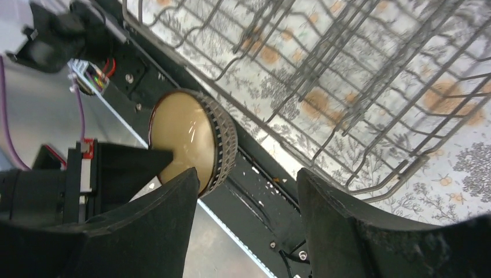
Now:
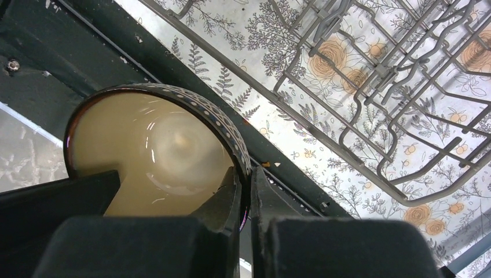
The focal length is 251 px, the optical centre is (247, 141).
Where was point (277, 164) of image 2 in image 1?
[284, 180]
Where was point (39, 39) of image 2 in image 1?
[152, 93]
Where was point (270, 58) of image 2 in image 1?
[275, 103]
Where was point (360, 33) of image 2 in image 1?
[337, 87]
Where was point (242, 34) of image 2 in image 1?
[257, 89]
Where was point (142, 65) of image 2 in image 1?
hidden
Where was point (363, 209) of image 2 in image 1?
hidden
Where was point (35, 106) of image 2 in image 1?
[143, 128]
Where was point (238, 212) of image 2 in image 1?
on the gripper
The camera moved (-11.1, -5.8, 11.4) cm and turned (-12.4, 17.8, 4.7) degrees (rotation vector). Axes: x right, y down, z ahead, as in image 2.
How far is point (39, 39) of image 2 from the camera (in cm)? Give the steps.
Same point in image 1: (152, 93)
Lens distortion: small
Corrected for the turn = (152, 93) rotated by (12.4, -17.8, -4.7) degrees = (27, 30)
Parallax in x = 27 − 39 = -12 px
Pixels from centre = 27 − 247 = -220 px
Depth = (focal length × move right − pixels from centre × move ahead) / parallax = (251 × (-11.1) − (-220) × 11.4) / (-12) = (-2786.1 − (-2508)) / (-12) = -278.1 / (-12) = 23.2 cm
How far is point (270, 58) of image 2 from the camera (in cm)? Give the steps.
Same point in image 1: (275, 103)
Lens distortion: small
Corrected for the turn = (275, 103) rotated by (12.4, -17.8, -4.7) degrees = (189, 44)
Parallax in x = 189 − 270 = -81 px
Pixels from centre = 189 − 247 = -58 px
Depth = (focal length × move right − pixels from centre × move ahead) / parallax = (251 × (-11.1) − (-58) × 11.4) / (-81) = (-2786.1 − (-661.2)) / (-81) = -2124.9 / (-81) = 26.2 cm
